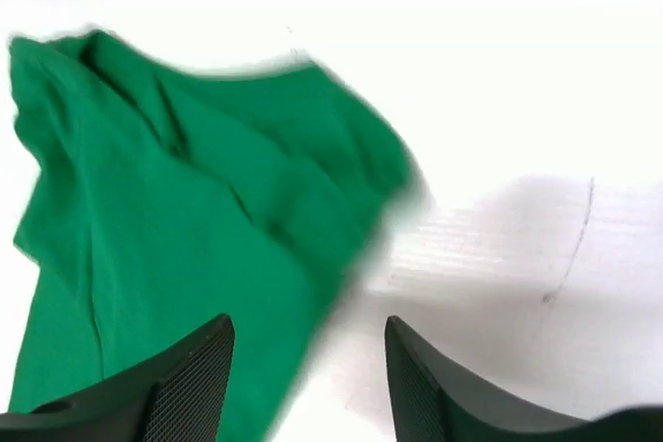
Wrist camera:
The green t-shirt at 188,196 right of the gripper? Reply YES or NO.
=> NO
